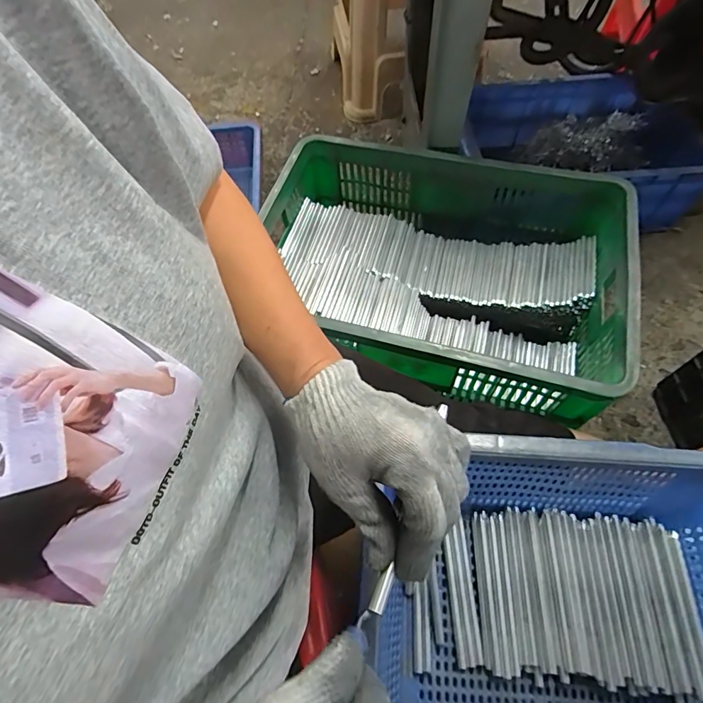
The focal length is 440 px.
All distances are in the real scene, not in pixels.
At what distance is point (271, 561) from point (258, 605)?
0.98 inches

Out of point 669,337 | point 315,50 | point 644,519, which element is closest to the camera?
point 644,519

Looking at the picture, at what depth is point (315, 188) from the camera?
956 mm

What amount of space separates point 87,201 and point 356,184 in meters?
0.82

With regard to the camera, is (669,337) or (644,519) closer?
(644,519)

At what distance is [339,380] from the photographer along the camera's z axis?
27.9 centimetres

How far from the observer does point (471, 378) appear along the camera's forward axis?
684mm

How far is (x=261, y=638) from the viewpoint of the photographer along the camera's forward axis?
0.30m

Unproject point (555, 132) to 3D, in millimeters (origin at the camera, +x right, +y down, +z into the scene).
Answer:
(512, -548, 1100)

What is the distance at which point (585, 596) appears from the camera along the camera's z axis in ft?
1.44

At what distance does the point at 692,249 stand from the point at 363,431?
1093mm

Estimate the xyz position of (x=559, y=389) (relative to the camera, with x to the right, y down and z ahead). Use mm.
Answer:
(280, 51, 591)

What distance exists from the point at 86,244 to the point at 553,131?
1227mm

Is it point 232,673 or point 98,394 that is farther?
point 232,673

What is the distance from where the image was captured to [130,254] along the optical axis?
0.592 ft

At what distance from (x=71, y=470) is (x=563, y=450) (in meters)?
0.40

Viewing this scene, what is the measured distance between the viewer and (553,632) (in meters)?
0.43

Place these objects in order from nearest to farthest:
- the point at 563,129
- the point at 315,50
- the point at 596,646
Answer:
the point at 596,646 < the point at 563,129 < the point at 315,50

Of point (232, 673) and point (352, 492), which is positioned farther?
point (232, 673)

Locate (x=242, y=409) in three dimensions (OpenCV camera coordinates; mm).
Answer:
(-74, 39, 298)

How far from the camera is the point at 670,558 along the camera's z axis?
437 millimetres

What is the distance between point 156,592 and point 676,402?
0.89 m

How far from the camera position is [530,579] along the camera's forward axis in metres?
0.46
